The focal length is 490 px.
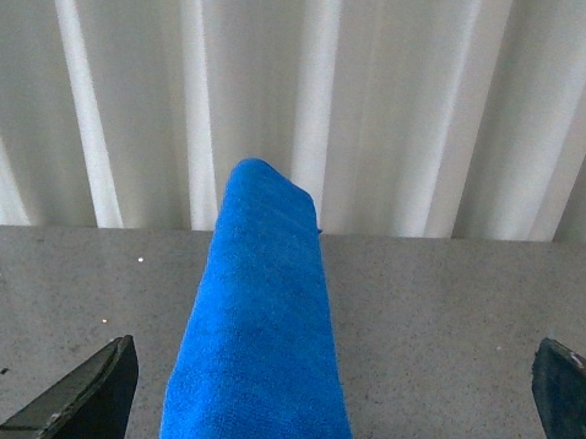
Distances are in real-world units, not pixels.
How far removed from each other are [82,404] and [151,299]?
20.11 inches

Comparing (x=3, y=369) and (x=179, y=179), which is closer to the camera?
(x=3, y=369)

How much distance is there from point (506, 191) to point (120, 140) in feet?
1.784

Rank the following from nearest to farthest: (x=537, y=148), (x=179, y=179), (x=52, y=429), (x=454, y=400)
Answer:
1. (x=52, y=429)
2. (x=454, y=400)
3. (x=537, y=148)
4. (x=179, y=179)

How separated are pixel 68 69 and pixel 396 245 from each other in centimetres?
49.2

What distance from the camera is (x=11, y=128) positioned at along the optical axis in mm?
647

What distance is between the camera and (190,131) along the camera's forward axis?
658 millimetres

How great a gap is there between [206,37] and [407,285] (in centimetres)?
38.4

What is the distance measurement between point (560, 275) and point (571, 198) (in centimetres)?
14.3

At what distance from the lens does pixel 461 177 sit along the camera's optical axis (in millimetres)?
688

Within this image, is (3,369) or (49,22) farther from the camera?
(49,22)

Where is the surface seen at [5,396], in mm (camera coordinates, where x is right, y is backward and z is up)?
(-259, -423, -159)

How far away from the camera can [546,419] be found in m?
0.093

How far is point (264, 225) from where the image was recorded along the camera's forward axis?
0.420 metres

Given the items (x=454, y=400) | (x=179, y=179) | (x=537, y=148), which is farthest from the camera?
(x=179, y=179)

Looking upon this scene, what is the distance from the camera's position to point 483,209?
2.438 feet

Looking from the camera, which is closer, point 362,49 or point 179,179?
point 362,49

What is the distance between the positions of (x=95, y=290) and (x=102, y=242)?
0.117 metres

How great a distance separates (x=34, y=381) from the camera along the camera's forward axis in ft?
1.447

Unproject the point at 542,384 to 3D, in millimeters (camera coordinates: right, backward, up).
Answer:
(50, -95, -33)

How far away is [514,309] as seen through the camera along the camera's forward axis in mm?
583

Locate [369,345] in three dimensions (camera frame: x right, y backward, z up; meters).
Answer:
(0.081, -0.512, -0.134)

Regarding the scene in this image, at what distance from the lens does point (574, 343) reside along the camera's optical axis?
1.736 feet
